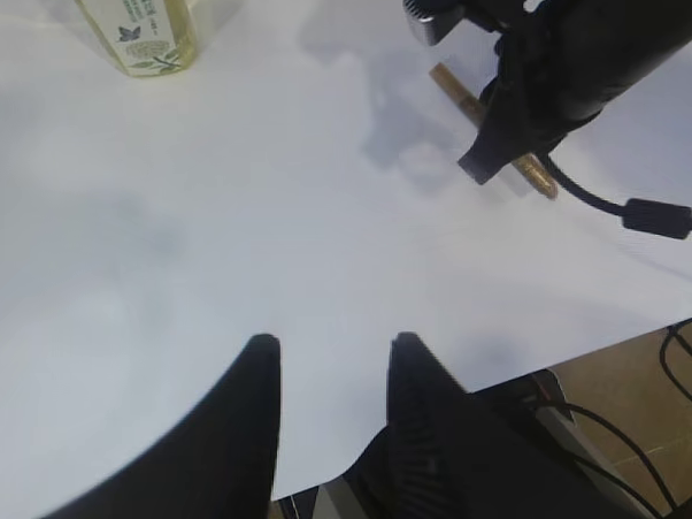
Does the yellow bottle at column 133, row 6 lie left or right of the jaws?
Left.
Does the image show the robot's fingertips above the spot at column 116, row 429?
Yes.
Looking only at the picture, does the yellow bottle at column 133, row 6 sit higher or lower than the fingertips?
Higher.
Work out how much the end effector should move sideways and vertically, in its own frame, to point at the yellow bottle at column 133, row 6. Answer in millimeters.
114 mm to the left, then 72 mm up.
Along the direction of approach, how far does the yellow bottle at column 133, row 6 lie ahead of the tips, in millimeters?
248 mm.
